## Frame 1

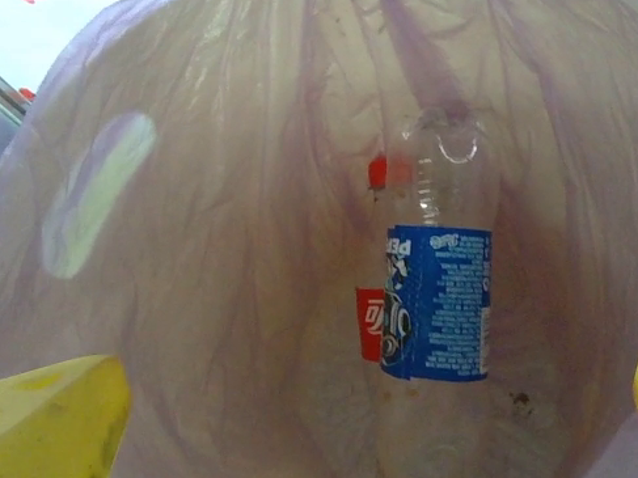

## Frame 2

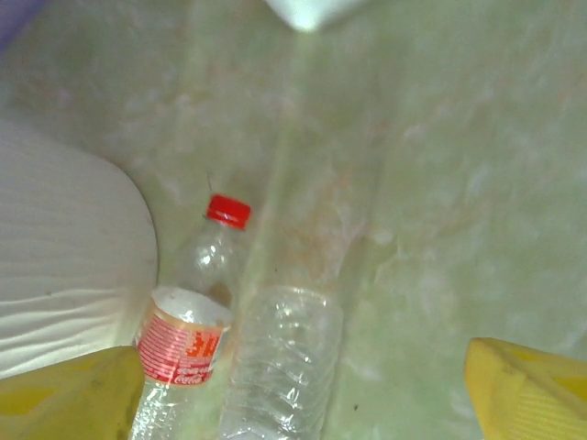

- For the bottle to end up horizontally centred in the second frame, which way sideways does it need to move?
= right
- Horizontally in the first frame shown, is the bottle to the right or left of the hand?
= right
